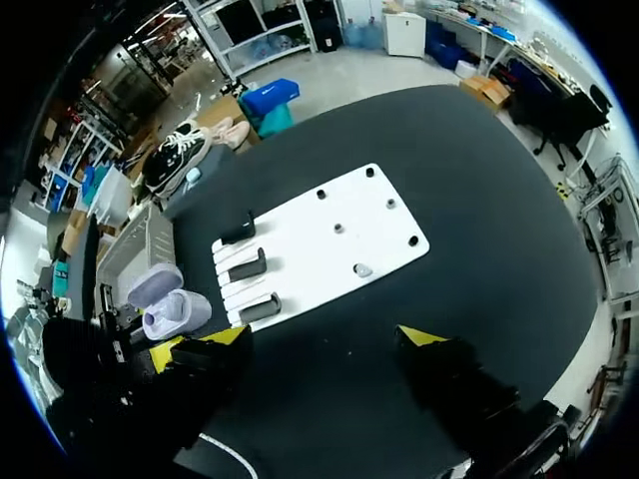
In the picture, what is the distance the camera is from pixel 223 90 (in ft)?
3.595

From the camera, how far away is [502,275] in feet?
0.731

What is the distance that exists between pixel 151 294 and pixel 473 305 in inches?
13.32

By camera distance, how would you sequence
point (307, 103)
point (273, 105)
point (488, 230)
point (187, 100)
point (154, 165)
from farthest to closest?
point (187, 100) → point (307, 103) → point (273, 105) → point (154, 165) → point (488, 230)

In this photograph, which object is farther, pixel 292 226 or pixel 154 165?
pixel 154 165

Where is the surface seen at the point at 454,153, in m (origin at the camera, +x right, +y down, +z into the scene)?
(0.230, -0.171, 0.289)

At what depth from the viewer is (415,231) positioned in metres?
0.262

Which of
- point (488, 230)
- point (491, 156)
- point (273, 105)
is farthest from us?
point (273, 105)

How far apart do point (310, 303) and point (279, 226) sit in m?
0.122

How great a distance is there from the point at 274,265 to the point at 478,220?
31.1 cm

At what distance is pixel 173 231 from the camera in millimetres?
370

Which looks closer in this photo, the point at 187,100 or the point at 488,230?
the point at 488,230

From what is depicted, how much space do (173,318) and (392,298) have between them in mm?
235

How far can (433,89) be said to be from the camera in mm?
348

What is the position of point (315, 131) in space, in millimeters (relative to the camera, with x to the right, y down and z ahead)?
(-17, -230, 359)

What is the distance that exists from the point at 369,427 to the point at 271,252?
0.944 feet

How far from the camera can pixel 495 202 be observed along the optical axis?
0.826ft

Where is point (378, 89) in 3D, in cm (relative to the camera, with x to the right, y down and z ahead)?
(48.3, -142.3, 141.0)

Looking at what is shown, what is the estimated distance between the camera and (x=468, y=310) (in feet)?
0.736

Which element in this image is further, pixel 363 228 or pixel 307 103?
pixel 307 103

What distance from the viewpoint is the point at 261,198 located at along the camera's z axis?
33.6 cm

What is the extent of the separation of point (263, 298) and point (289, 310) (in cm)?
4.2

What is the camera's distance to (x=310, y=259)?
28.0cm
